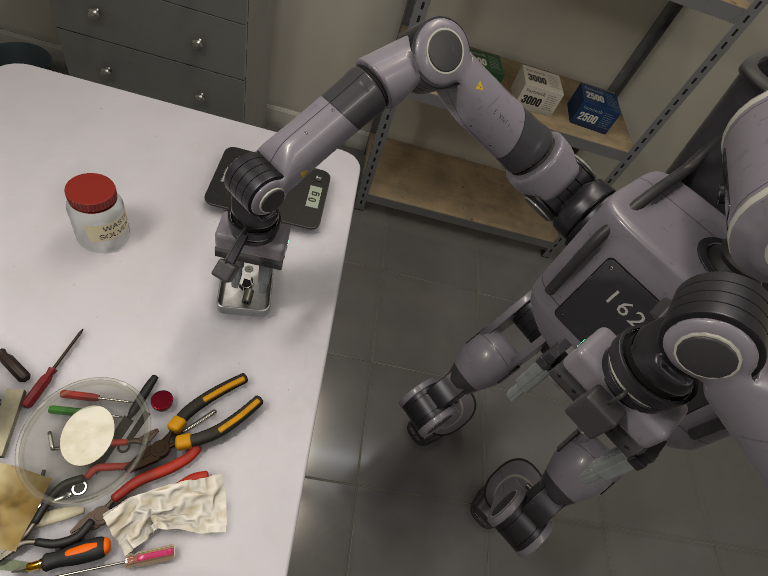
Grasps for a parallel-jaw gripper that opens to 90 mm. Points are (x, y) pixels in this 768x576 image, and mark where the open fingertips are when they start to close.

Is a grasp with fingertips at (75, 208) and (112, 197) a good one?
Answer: No

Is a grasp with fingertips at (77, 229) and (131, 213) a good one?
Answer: No

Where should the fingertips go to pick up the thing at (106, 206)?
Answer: [[61, 207], [125, 198]]

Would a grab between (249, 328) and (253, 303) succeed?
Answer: Yes

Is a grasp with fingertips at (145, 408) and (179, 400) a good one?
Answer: Yes

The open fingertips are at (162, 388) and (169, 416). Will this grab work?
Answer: Yes

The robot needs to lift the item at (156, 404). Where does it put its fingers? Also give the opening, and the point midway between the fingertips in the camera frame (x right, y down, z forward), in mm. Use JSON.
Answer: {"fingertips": [[143, 409], [180, 397]], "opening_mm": 50, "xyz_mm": [-316, 164, 698]}

